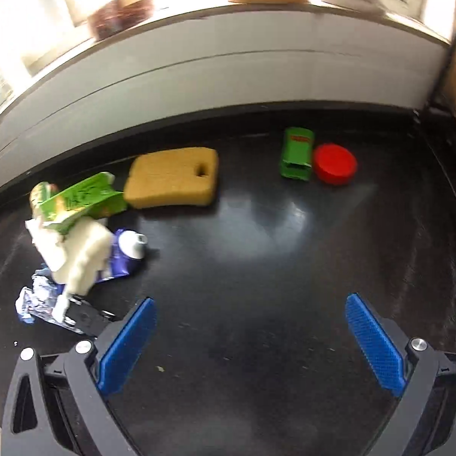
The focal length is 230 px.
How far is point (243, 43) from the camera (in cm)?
19.6
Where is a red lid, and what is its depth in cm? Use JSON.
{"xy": [335, 163], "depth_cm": 24.8}
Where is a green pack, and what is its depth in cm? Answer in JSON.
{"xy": [80, 202], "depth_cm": 20.0}
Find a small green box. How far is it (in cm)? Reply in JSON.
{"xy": [296, 154], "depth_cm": 24.3}
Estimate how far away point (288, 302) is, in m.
0.204
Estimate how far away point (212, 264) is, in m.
0.223
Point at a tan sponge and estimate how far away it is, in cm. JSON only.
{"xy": [173, 177], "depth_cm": 23.2}
